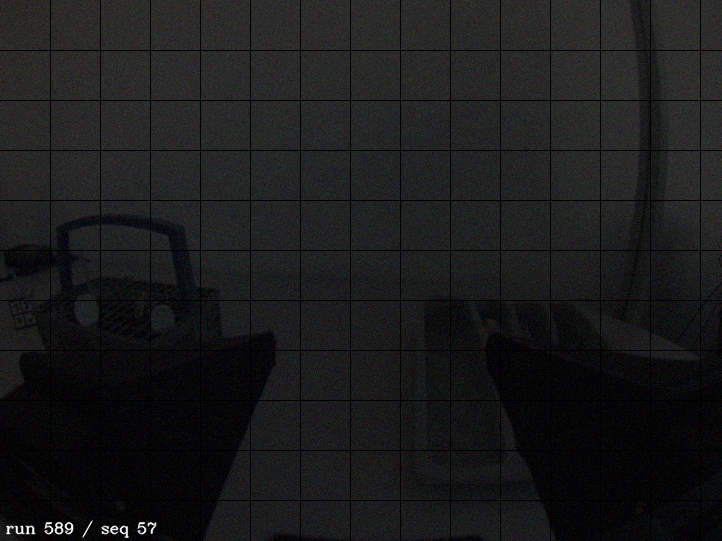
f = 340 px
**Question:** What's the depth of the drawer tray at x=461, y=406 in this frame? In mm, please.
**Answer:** It's about 364 mm away.

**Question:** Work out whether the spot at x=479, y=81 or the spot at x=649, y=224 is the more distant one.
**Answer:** The spot at x=479, y=81.

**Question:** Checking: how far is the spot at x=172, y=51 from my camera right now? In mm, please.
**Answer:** Maybe 691 mm.

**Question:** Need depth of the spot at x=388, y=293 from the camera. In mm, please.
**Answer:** The spot at x=388, y=293 sits about 734 mm away.

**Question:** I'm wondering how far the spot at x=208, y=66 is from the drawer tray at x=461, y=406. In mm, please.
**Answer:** It comes to 914 mm.

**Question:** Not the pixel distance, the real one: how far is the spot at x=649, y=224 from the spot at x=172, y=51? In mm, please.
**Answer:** About 1232 mm apart.

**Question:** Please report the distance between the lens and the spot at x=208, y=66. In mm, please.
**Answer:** Roughly 703 mm from the viewpoint.

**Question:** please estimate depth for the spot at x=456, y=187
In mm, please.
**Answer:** Approximately 754 mm.

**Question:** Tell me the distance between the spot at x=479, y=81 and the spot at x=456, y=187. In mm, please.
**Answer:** They're about 265 mm apart.

